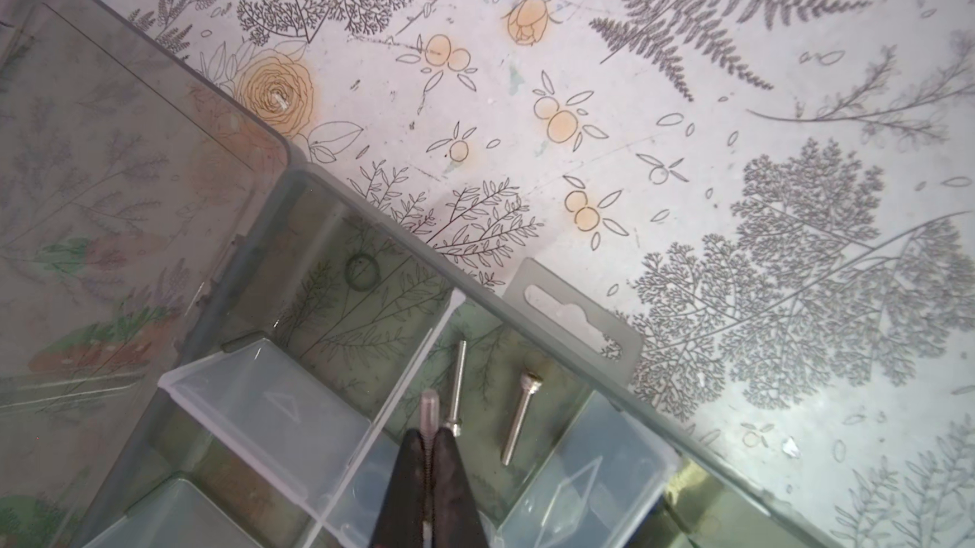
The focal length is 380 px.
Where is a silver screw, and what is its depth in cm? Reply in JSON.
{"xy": [529, 380], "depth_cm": 15.1}
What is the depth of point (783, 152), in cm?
13.9
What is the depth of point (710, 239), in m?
0.142
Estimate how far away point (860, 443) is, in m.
0.135
